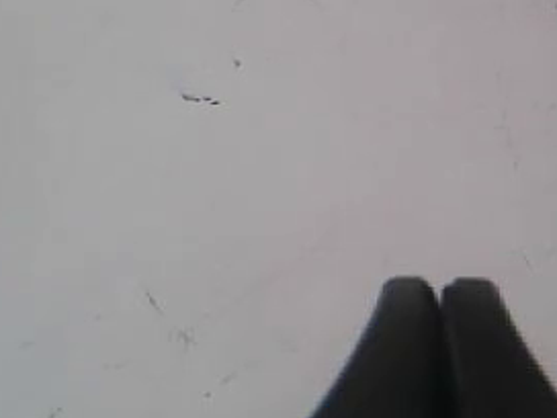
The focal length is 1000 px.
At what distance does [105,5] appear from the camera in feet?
1.19

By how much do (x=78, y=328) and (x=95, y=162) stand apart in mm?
57

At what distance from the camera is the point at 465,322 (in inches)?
4.07

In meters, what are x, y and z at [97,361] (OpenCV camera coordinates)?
(-0.046, 0.039, 0.279)

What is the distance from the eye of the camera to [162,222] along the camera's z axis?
29.8 centimetres

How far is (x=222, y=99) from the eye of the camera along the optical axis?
31.9cm

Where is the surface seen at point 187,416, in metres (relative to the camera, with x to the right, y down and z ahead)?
(-0.021, 0.050, 0.261)

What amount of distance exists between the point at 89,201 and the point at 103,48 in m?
0.07

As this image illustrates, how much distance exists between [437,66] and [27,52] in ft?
0.48

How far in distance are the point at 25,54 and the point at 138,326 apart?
127 millimetres

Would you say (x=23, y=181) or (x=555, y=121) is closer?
(x=555, y=121)

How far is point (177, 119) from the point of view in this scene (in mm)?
320

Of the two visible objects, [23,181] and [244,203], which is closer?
[244,203]

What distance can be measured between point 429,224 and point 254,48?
0.10 m

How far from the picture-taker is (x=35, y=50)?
1.184 feet

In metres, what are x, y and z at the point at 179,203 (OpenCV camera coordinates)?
(-0.028, -0.002, 0.300)

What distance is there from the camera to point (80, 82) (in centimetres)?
34.4

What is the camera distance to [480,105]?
0.28 m

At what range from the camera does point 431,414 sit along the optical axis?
0.09 m

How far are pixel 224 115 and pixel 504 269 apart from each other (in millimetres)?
106
